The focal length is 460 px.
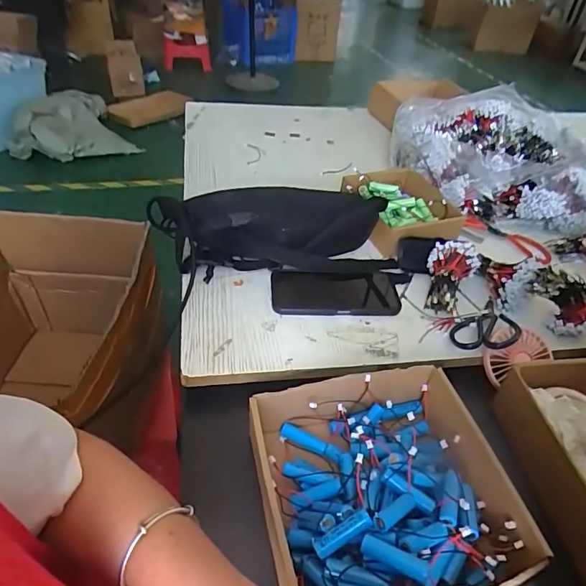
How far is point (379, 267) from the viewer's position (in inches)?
26.51

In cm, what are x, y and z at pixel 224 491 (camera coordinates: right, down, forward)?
(-7.7, 22.4, 51.5)

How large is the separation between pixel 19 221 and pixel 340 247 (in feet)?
1.701

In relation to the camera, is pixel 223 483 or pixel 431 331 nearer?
pixel 223 483

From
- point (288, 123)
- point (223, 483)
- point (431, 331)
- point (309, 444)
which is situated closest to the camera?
point (309, 444)

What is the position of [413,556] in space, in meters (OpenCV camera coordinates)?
(0.088, 0.193, 0.334)

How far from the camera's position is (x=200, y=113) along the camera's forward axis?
1.073 metres

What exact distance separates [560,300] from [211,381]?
430mm

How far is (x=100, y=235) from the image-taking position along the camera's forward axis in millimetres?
757

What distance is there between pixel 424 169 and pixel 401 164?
64 millimetres

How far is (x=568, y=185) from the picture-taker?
760 mm

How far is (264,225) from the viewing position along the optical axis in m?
0.620

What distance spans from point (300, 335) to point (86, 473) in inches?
11.19

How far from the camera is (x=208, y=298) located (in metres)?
0.591

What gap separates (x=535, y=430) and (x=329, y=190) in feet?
1.480

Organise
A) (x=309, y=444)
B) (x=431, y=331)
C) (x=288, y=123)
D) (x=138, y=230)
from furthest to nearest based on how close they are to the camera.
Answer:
(x=288, y=123), (x=138, y=230), (x=431, y=331), (x=309, y=444)

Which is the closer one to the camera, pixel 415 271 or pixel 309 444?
pixel 309 444

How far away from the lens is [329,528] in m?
0.362

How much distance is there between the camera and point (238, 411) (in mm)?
518

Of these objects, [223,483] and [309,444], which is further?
[223,483]

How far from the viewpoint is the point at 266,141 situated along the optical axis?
3.381 feet

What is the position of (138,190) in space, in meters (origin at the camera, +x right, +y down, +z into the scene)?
(-0.869, -0.577, 2.571)

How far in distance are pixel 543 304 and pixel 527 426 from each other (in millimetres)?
191
